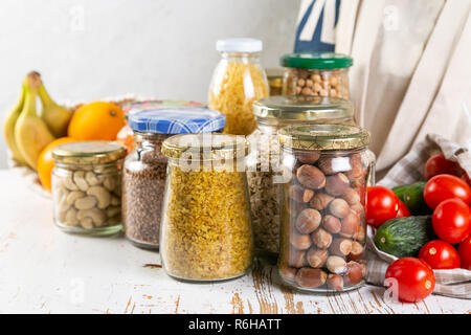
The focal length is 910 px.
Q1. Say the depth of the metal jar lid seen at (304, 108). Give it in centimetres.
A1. 79.0

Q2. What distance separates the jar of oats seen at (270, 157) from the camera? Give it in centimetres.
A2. 79.6

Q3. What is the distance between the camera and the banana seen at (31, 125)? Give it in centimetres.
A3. 101.1

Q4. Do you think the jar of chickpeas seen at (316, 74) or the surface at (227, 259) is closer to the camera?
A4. surface at (227, 259)

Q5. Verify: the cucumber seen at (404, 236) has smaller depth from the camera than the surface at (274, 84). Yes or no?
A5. Yes

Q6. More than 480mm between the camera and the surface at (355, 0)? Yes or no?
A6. Yes

